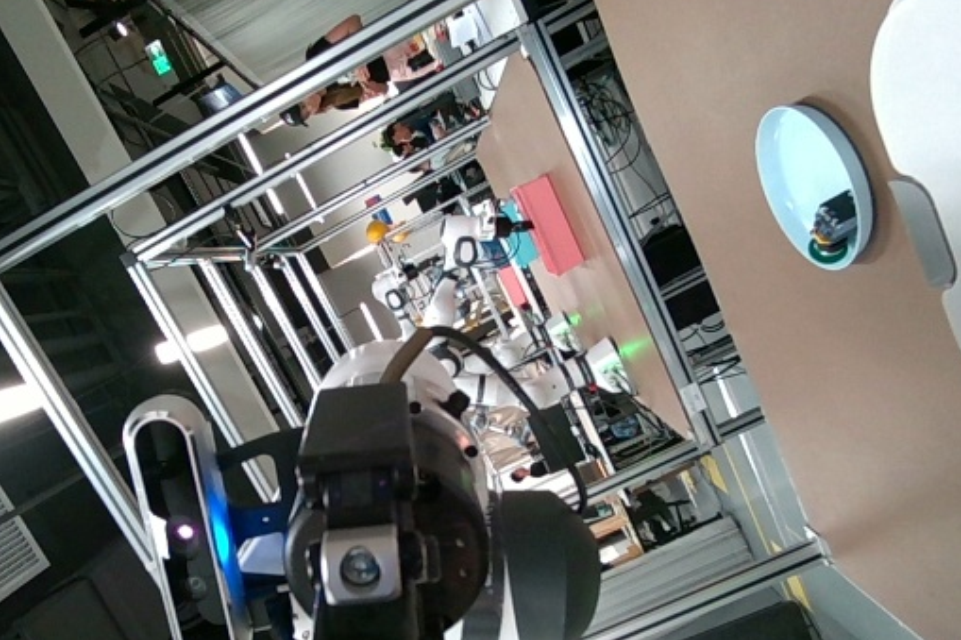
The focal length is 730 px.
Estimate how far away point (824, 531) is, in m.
1.288
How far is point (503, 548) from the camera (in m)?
0.347
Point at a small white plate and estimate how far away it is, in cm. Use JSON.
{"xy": [810, 161], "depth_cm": 74.3}
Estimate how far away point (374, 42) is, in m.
1.175
